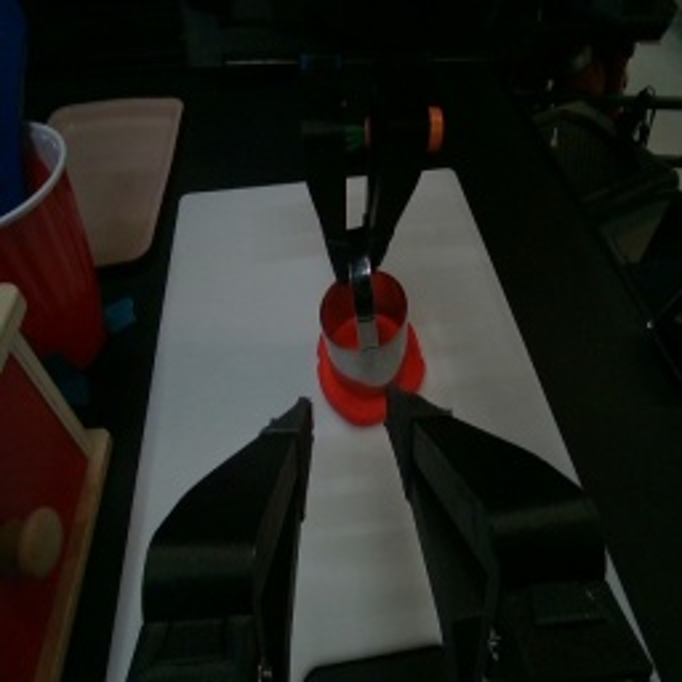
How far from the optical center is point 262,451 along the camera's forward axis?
103 millimetres

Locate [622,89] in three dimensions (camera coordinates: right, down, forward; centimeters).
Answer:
(83.4, -57.8, 123.1)

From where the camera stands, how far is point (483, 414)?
0.28 m

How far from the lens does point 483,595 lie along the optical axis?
100 mm

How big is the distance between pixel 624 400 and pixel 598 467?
0.165ft

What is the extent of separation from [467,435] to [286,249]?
0.28 metres

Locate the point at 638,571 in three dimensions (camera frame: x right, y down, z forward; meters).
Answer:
(0.164, 0.094, 0.230)

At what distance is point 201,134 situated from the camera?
0.46m

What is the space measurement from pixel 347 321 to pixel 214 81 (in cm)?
37.5

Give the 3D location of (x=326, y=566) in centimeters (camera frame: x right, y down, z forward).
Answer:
(-1.0, 9.1, 23.1)

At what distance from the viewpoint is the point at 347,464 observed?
260mm

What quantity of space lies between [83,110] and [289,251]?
1.009ft

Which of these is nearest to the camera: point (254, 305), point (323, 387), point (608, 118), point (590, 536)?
point (590, 536)

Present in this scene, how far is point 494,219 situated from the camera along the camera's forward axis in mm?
382

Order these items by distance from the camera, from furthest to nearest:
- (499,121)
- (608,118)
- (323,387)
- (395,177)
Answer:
(608,118), (499,121), (323,387), (395,177)

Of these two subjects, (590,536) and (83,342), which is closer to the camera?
(590,536)

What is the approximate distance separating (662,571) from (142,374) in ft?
1.11

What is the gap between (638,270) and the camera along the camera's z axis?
0.53m

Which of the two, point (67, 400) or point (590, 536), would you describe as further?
point (67, 400)

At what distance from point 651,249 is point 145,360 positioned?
0.80 metres

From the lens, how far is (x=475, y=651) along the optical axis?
0.314ft

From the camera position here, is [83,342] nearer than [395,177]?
No

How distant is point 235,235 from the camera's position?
370mm
